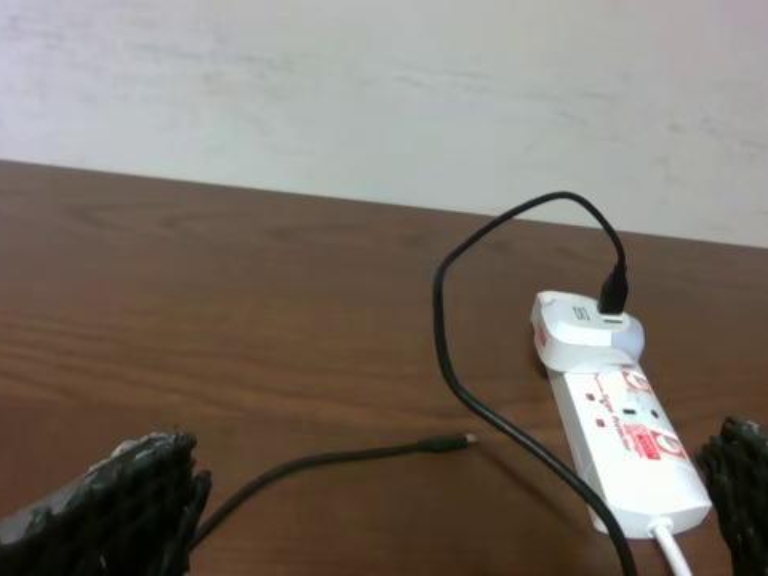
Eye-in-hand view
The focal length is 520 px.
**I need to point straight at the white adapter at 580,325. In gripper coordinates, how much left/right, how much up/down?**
95 mm to the right, 101 mm down.

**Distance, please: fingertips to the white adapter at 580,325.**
277 mm.

